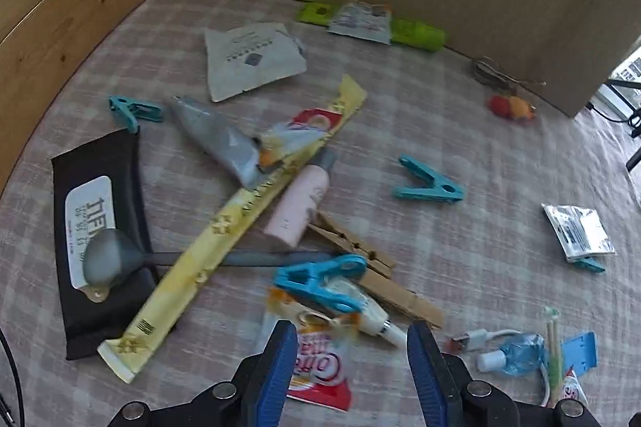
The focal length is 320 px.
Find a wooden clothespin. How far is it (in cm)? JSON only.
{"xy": [322, 224], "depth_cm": 19.1}
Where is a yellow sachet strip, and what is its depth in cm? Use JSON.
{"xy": [126, 355], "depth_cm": 12.5}
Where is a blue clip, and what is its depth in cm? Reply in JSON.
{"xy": [441, 189], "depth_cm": 21.8}
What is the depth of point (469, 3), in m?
0.25
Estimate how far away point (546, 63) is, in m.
0.28
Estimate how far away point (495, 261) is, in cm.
22.7
